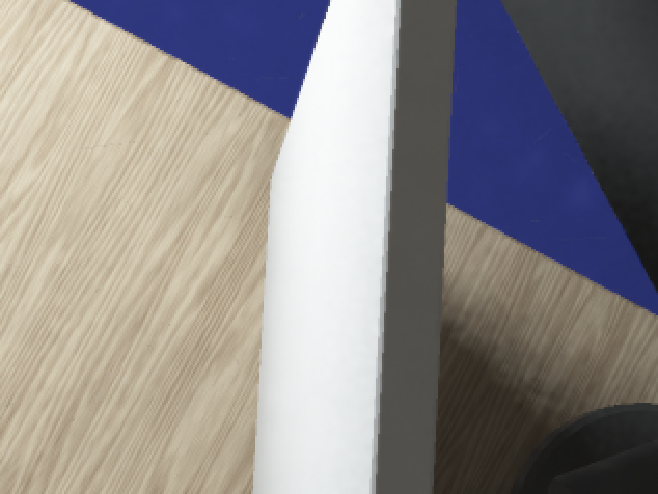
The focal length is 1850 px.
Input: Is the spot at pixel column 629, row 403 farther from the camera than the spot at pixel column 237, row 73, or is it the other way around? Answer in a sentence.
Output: Between the spot at pixel column 629, row 403 and the spot at pixel column 237, row 73, the object deeper in the scene is the spot at pixel column 237, row 73.
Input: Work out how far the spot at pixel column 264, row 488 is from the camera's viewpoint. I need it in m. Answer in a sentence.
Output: The depth of the spot at pixel column 264, row 488 is 0.866 meters.
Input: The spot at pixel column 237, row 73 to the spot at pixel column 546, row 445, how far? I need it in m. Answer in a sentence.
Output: The spot at pixel column 546, row 445 lies at a distance from the spot at pixel column 237, row 73 of about 1.070 meters.
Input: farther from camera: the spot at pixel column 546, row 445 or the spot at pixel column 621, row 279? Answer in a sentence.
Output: Comparing how far the spot at pixel column 546, row 445 and the spot at pixel column 621, row 279 are from the camera, the farther is the spot at pixel column 621, row 279.
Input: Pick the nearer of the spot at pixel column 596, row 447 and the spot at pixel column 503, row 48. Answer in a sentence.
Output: In the comparison between the spot at pixel column 596, row 447 and the spot at pixel column 503, row 48, the closer to the camera is the spot at pixel column 596, row 447.
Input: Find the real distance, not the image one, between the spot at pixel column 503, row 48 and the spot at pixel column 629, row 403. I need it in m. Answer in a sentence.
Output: The segment joining the spot at pixel column 503, row 48 and the spot at pixel column 629, row 403 has a length of 1.073 meters.
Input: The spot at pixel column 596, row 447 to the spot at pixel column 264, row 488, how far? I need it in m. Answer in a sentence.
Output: The spot at pixel column 264, row 488 lies at a distance from the spot at pixel column 596, row 447 of about 0.205 meters.
